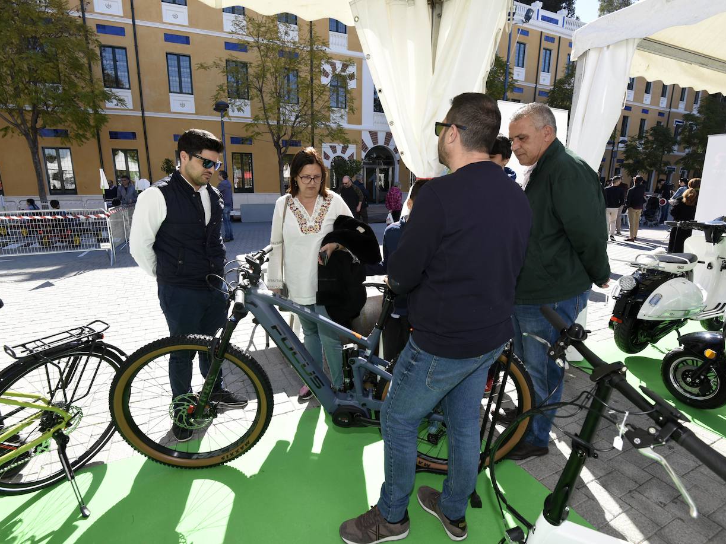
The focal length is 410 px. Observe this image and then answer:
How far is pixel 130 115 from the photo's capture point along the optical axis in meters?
18.4

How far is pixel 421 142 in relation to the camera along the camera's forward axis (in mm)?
3303

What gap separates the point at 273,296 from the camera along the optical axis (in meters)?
2.51

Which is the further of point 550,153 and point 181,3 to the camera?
point 181,3

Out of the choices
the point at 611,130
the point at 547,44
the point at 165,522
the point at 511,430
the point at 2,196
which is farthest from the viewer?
the point at 547,44

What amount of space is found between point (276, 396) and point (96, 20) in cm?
2105

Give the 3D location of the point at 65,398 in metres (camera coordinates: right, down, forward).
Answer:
(-1.74, 0.74, 2.41)

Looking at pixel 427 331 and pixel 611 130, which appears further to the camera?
pixel 611 130

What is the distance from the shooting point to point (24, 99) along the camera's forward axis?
45.4ft

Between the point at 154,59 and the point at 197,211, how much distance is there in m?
20.2

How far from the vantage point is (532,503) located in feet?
7.83

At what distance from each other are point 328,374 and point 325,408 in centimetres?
105

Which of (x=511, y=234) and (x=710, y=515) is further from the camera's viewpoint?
(x=710, y=515)

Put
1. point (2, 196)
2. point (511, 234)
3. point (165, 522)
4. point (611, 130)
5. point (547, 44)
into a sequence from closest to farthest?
1. point (511, 234)
2. point (165, 522)
3. point (611, 130)
4. point (2, 196)
5. point (547, 44)

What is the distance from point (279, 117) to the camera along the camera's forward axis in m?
18.1

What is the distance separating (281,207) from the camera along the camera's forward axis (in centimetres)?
307

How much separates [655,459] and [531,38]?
3151 centimetres

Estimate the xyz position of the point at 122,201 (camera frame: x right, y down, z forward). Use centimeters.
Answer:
(-853, -248, 1459)

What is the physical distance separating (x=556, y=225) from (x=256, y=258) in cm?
180

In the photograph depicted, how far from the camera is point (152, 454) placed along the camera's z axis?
2541 millimetres

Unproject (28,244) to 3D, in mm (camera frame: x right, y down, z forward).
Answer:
(-7243, -601, 8873)

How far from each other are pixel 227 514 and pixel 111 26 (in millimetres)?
21897

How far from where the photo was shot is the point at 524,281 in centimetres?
251
